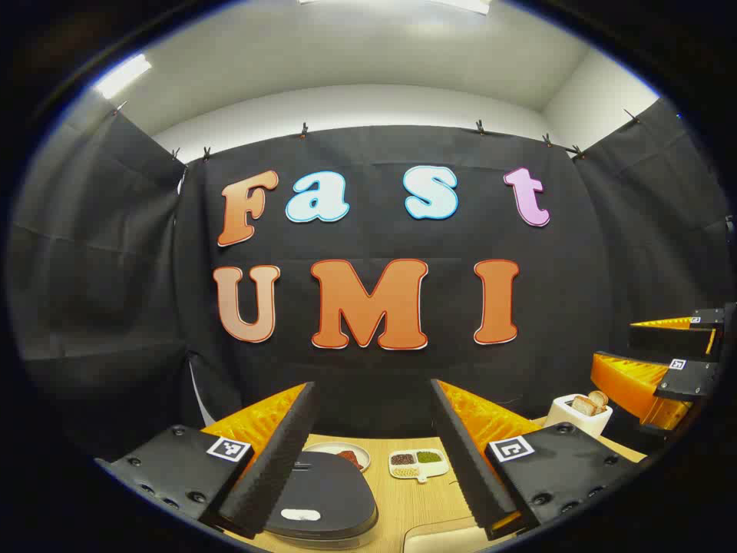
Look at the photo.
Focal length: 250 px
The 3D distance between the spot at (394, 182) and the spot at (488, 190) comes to 35 centimeters.
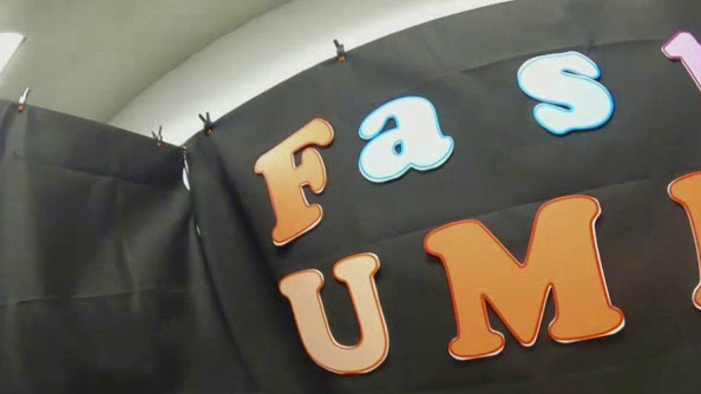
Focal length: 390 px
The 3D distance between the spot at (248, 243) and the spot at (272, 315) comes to 26 centimeters.
